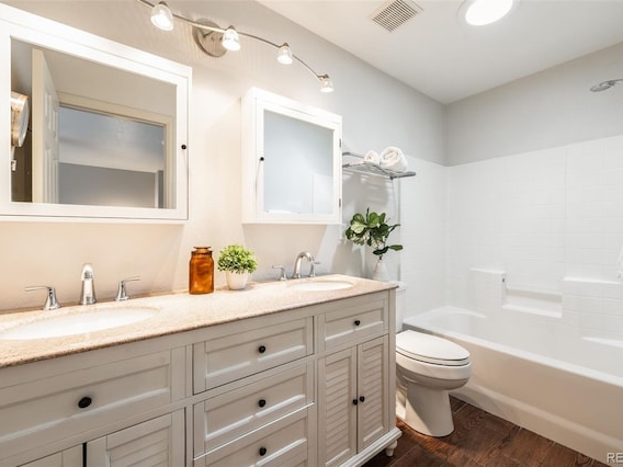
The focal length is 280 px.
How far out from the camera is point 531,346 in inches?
86.0

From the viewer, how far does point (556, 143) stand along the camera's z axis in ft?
7.04

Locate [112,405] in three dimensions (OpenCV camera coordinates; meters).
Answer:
(-0.52, 0.45, 0.78)

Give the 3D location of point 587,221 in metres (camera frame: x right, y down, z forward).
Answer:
(2.03, -0.08, 1.97)

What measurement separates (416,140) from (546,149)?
40.2 inches

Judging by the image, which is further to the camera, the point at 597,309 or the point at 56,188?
the point at 597,309

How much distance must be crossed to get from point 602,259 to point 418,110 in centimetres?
183

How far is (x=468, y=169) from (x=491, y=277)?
105 centimetres

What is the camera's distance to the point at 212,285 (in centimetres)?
133

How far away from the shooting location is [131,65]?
1.19 m

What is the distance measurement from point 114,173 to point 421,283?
237 cm

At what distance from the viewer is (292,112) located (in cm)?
161

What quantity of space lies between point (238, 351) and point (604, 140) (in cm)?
273

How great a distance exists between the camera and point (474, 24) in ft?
5.62

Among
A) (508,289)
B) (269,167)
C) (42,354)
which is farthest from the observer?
(508,289)

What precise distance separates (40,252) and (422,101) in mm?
2879

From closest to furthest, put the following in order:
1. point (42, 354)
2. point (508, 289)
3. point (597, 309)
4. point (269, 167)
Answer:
point (42, 354) → point (269, 167) → point (597, 309) → point (508, 289)

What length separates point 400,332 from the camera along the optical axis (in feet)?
6.64

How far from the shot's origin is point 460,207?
2744mm

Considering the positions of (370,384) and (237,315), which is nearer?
(237,315)

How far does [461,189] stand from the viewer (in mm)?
2738

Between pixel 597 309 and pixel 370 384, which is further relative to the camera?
pixel 597 309

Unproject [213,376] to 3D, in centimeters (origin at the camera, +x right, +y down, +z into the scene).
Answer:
(-31, 46, 93)
